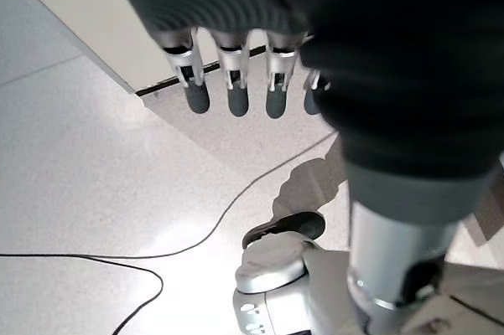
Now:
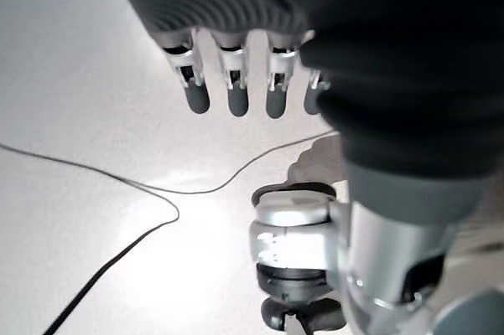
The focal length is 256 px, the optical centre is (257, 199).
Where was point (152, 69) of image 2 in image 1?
[117, 143]
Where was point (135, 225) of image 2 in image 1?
[131, 303]
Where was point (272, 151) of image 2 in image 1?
[252, 192]
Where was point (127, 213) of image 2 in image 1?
[121, 291]
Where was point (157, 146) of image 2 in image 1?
[137, 215]
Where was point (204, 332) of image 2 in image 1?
out of view
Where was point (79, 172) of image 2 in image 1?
[64, 262]
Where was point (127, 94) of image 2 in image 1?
[98, 172]
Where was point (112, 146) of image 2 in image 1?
[93, 227]
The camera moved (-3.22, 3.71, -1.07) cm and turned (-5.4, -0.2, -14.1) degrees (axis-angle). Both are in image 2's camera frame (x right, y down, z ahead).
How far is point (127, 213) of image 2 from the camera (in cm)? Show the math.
In image 1: (121, 291)
Lens distortion: small
Without the rotation = (121, 291) rotated by (5.4, 0.2, 14.1) degrees = (110, 230)
Parallax in x = 110 − 127 = -17 px
Pixels from centre = 110 − 257 = -147 px
Depth = (focal length × move right − pixels from centre × move ahead) / parallax = (256 × (-3.22) − (-147) × (-1.07)) / (-17) = (-824.32 − 157.29) / (-17) = -981.61 / (-17) = 57.7 cm
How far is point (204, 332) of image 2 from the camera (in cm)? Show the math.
In image 1: out of view, so can't triangulate
Depth ≈ 55.5 cm
